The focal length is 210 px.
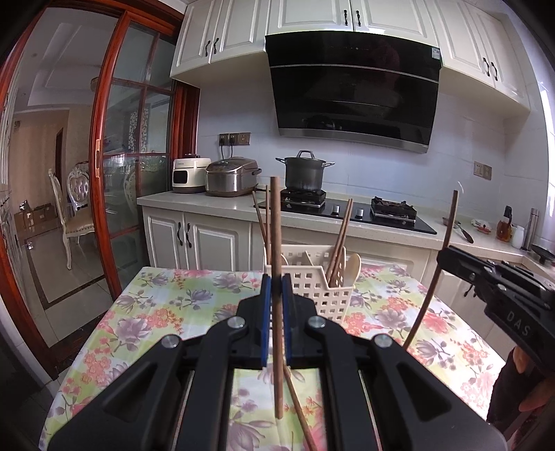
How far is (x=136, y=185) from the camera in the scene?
48.69 inches

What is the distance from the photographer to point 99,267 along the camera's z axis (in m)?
1.665

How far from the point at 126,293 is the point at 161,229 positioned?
0.781 m

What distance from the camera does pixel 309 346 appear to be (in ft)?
0.218

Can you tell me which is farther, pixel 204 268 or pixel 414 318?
pixel 204 268

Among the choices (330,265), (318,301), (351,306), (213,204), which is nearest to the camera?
(318,301)

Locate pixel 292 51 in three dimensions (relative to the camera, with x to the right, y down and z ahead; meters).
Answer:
(0.083, -0.908, 0.817)

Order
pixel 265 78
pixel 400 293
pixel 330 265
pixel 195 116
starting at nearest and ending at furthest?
pixel 330 265
pixel 400 293
pixel 265 78
pixel 195 116

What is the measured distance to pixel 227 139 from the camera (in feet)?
4.728

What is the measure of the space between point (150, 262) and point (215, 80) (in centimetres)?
135.8

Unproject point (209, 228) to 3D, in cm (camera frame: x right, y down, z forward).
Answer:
(-31.4, -0.1, 97.6)

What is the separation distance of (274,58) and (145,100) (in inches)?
36.65

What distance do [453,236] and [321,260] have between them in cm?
72.8

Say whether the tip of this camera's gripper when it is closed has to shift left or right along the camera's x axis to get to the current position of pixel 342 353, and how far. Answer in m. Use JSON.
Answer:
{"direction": "right", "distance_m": 0.021}

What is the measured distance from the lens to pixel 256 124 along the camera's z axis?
1.342 m

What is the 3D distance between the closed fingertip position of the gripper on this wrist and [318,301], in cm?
22.2

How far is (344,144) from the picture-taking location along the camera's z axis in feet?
3.912

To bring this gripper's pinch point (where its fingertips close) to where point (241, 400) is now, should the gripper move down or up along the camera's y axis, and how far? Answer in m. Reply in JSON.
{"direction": "down", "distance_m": 0.196}

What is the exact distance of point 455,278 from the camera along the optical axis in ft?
2.104

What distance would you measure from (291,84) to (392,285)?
1.065 meters

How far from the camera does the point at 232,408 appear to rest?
201mm

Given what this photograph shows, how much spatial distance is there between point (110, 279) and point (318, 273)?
1.374 m

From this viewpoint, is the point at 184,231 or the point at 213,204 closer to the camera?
the point at 213,204

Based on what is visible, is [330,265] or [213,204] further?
[213,204]

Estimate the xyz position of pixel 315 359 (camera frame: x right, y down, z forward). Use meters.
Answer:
(0.013, 0.044, 0.062)

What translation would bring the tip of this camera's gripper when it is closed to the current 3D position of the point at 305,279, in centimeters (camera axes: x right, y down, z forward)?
(4.3, 4.0, 17.8)

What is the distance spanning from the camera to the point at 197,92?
138.9 centimetres
